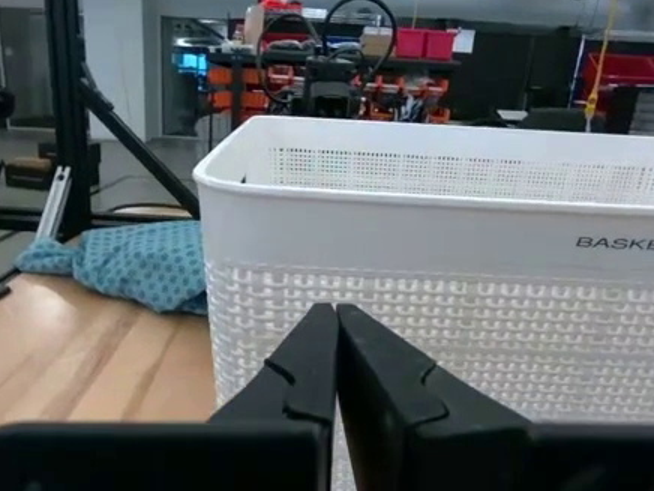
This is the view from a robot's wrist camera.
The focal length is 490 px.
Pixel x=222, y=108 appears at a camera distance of 2.60 m.
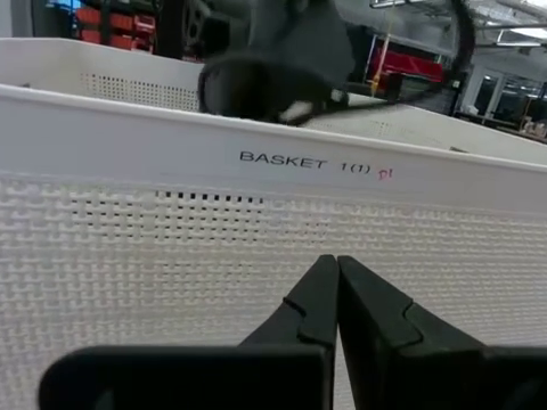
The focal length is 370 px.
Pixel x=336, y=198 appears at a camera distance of 0.13 m.
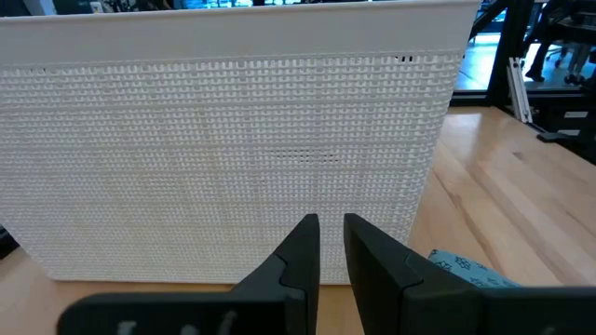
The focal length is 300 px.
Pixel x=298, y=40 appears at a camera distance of 0.15 m.
